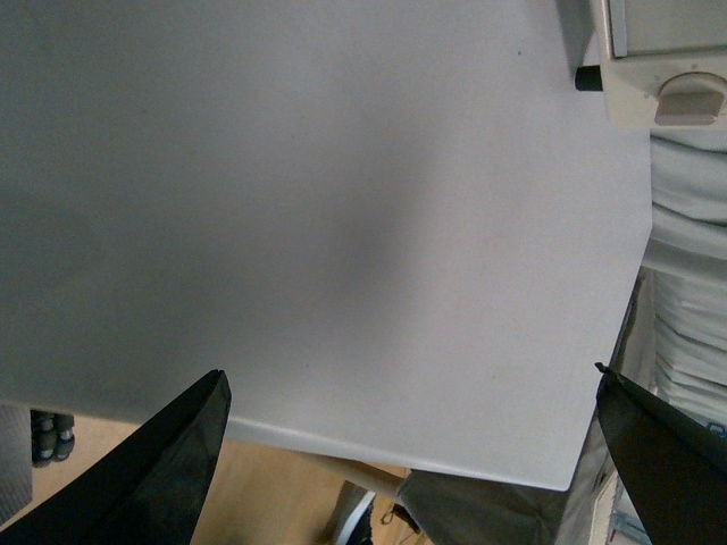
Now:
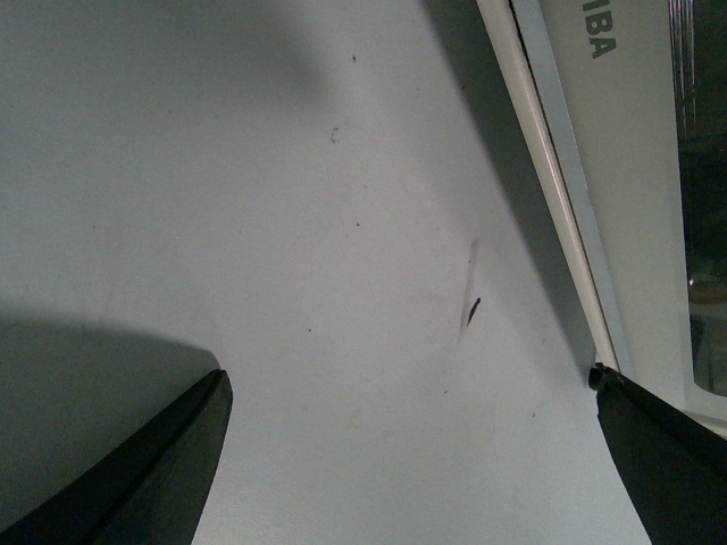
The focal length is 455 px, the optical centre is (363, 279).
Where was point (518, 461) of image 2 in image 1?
[504, 92]
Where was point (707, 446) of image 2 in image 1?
on the gripper
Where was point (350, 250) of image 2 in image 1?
out of view
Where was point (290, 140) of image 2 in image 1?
out of view
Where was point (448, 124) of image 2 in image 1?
out of view
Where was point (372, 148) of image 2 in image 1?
out of view
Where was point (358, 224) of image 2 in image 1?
out of view
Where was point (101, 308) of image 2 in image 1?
out of view
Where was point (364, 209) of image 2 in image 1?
out of view
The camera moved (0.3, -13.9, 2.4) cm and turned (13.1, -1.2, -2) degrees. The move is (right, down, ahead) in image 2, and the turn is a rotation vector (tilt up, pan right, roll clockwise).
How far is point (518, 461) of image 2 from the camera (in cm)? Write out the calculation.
Same point in image 1: (504, 92)
Lens distortion: small
Corrected for the turn = (504, 92) rotated by (-13.1, 1.2, 2) degrees = (510, 209)
Shift in y = 209 − 461 = -252 px
Pixels from centre = 209 − 279 = -70 px
Depth = (focal length × move down − pixels from centre × move ahead) ÷ shift = (455 × (-13.9) − (-70) × 2.4) ÷ (-252) = (-6324.5 − (-168)) ÷ (-252) = -6156.5 ÷ (-252) = 24.4 cm
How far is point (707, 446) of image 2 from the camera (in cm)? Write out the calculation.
Same point in image 1: it moves with the camera, so can't triangulate
Depth ≈ 7.4 cm
